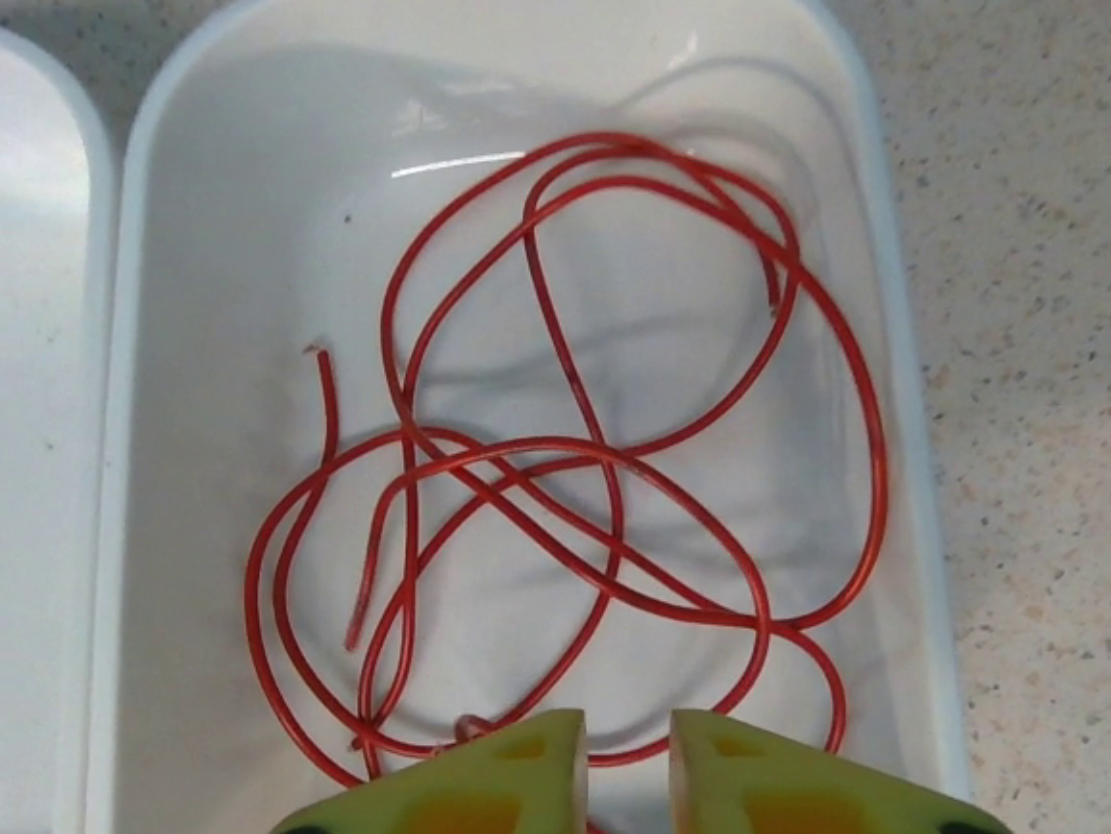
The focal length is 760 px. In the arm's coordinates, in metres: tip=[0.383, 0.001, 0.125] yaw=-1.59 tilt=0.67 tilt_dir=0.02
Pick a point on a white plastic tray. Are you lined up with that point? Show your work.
White plastic tray: at (310, 129)
Where the gripper would land if it went straight down: (641, 685)
Error right in the image: about -0.084 m
Error up in the image: about 0.144 m
Image right, in the arm's axes = (cos(yaw), sin(yaw)) = (cos(-1.59), sin(-1.59)) = (-0.019, -1.000)
Image up, in the arm's axes = (-sin(yaw), cos(yaw)) = (1.000, -0.019)
Move = error right * image right + error up * image up = -0.084 * (-0.019, -1.000) + 0.144 * (1.000, -0.019) = (0.146, 0.081) m
Target = tip + move = (0.383, 0.001) + (0.146, 0.081) = (0.529, 0.082) m
Length of the move = sqrt(0.146^2 + 0.081^2) = 0.167 m
Lined up (within 0.02 m)? 0.167 >= 0.02, so no
